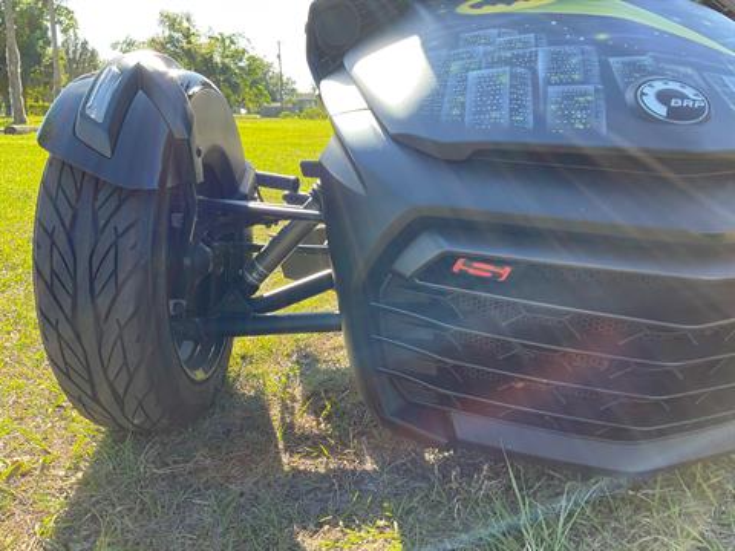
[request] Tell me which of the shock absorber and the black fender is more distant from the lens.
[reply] the shock absorber
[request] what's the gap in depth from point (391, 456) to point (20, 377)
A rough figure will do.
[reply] 1 ft
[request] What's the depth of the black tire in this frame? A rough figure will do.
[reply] 5 ft
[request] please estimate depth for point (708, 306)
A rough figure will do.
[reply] 4 ft
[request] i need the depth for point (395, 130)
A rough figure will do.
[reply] 4 ft
